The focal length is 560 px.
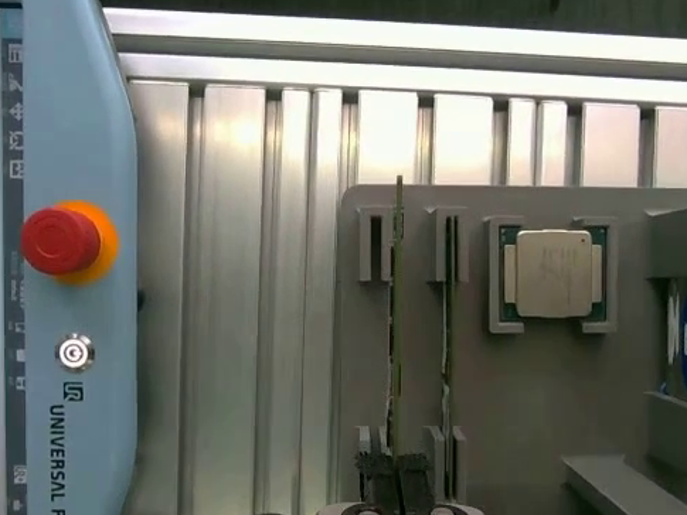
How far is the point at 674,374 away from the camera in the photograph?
0.267 metres

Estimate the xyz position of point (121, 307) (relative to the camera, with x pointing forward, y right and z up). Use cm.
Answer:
(25.8, -10.1, -2.3)

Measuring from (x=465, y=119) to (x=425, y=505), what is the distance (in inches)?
8.97

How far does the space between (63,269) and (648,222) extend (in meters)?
0.282

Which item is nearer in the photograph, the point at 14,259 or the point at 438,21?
the point at 14,259

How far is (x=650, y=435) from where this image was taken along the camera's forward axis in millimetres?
277

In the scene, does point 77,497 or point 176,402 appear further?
point 176,402

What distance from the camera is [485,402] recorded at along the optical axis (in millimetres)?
281

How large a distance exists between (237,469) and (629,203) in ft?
0.816

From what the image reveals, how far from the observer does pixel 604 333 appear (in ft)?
0.928

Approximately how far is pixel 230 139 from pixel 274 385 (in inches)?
5.13

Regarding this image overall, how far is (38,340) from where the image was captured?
25.6cm

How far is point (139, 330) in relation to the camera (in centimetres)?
29.0

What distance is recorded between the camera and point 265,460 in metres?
0.287

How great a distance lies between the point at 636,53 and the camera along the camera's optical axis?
298 millimetres

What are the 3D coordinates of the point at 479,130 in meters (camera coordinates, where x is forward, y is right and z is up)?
(0.297, 0.072, 0.067)
